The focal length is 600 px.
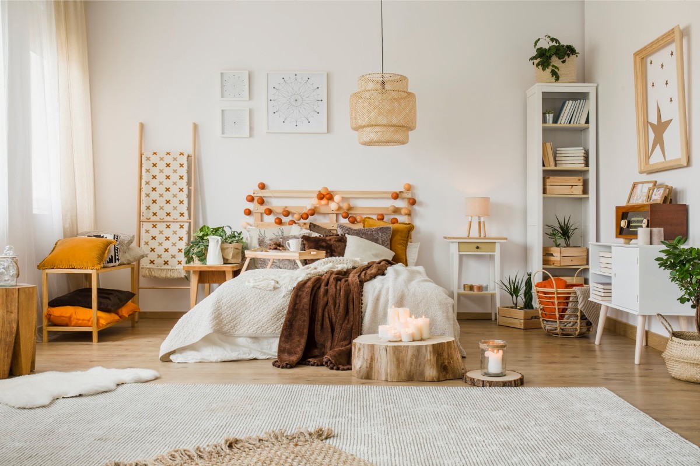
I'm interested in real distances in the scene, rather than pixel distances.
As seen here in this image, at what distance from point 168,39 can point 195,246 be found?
213 cm

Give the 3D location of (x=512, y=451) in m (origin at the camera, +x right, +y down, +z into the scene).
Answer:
(0.59, 0.79, 2.17)

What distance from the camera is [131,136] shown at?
5.84 metres

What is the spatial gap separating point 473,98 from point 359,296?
290 cm

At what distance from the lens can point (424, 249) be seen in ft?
19.3

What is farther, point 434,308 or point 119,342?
point 119,342

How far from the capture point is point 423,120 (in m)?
5.90

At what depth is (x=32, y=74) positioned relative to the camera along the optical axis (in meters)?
4.75

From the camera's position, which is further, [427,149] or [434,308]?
[427,149]

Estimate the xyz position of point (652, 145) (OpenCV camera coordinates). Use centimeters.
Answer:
(220, -63, 437)

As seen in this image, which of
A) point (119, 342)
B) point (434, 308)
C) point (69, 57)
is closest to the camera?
point (434, 308)

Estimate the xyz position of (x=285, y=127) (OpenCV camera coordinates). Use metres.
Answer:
(-0.63, -1.02, 5.84)

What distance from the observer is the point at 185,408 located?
8.87ft

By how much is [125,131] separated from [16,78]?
140cm

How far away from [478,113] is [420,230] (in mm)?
1276

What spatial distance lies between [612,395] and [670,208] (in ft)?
5.29

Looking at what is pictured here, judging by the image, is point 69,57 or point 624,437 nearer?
point 624,437

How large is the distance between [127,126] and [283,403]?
4004 millimetres

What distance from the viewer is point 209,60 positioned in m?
5.85

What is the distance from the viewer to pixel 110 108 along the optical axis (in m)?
5.82

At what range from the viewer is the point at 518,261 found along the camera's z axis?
588cm

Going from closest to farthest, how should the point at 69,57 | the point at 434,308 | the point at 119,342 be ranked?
the point at 434,308
the point at 119,342
the point at 69,57

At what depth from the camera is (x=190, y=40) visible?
19.2ft
